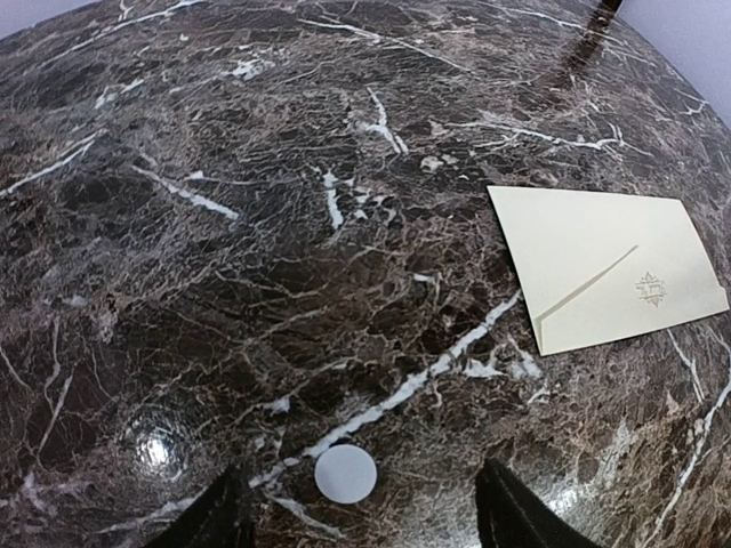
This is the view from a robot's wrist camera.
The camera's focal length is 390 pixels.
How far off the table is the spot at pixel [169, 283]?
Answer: 0 millimeters.
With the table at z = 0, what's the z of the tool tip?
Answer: 69 millimeters.
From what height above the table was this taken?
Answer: 174 millimeters.
